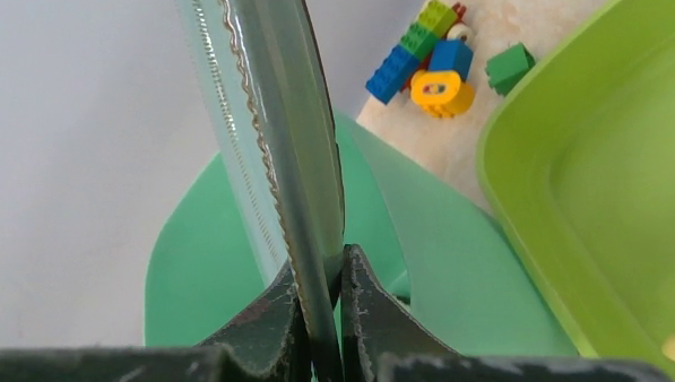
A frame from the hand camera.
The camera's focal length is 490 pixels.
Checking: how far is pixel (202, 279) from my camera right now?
Looks like 39.2 cm.
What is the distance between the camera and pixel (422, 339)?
Its depth is about 8.0 cm.
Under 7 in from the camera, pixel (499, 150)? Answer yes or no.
No.
